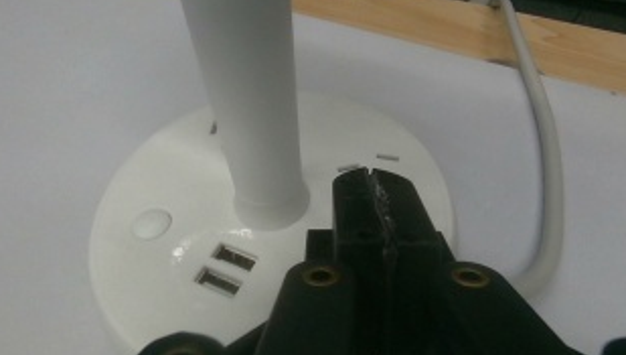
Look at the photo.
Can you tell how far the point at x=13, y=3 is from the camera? 29.5 cm
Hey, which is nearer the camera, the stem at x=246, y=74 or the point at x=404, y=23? the stem at x=246, y=74
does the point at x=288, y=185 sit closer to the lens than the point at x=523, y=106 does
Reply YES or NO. YES
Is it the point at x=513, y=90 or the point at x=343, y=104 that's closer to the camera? the point at x=343, y=104
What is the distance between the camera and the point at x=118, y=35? 26.5 cm
